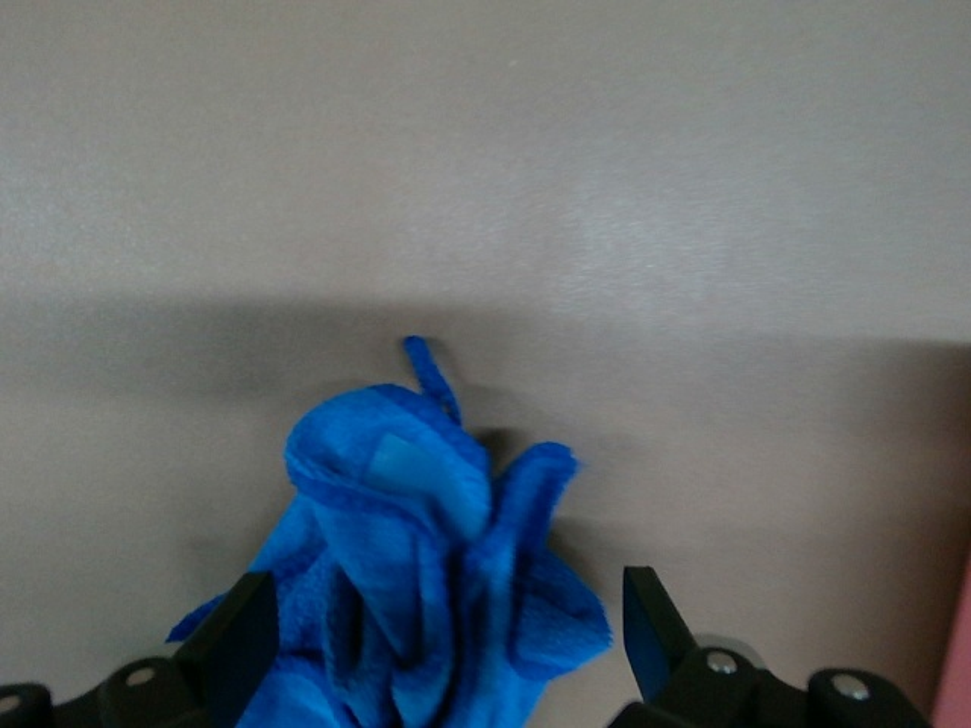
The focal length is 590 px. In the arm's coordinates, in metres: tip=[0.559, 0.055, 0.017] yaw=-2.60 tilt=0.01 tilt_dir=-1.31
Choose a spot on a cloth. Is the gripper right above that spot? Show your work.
Cloth: at (433, 613)
Where the gripper would land: (450, 579)
Error right in the picture ~ -0.003 m
Error up in the picture ~ 0.001 m
Picture right, in the arm's axes = (cos(yaw), sin(yaw)) = (cos(-2.60), sin(-2.60)) = (-0.857, -0.516)
Picture up, in the arm's axes = (-sin(yaw), cos(yaw)) = (0.516, -0.857)
Move = error right * picture right + error up * picture up = -0.003 * (-0.857, -0.516) + 0.001 * (0.516, -0.857) = (0.003, 0.001) m
Target = tip + move = (0.559, 0.055) + (0.003, 0.001) = (0.562, 0.056) m
Distance to move = sqrt(0.003**2 + 0.001**2) = 0.003 m
Lined up (within 0.02 m)? 0.003 < 0.02, so yes
